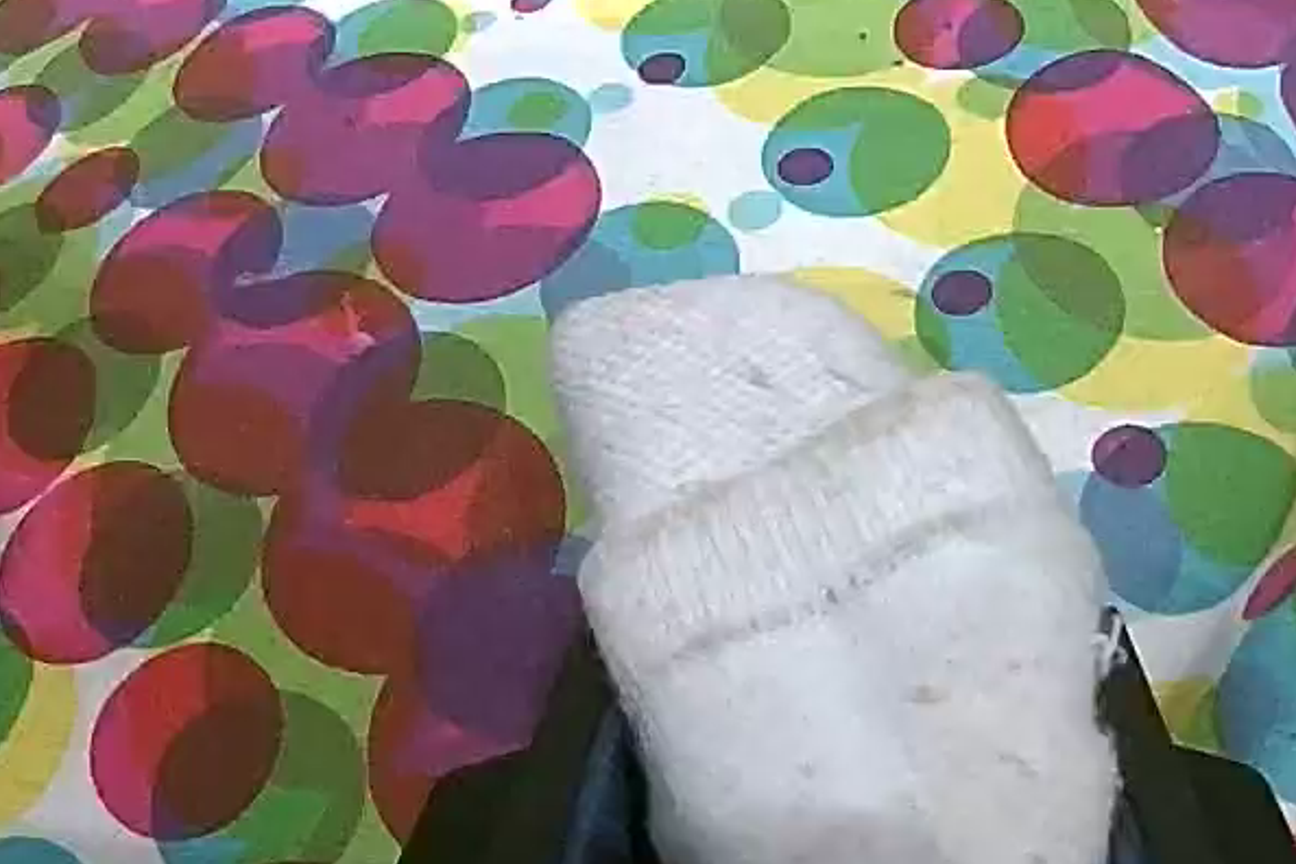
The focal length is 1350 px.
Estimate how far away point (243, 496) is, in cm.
14.8
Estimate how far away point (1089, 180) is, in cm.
17.3
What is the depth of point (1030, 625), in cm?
9.4
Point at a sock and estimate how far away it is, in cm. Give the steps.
Pixel: (849, 644)
Endpoints: (621, 694), (1108, 633)
Size in pixels = sqrt((1108 - 621)^2 + (694 - 633)^2) = 491 px
Physical size ≈ 3.6 cm
Depth = focal length * physical size / size in pixels = 1350 * 3.6 / 491 = 9.9 cm
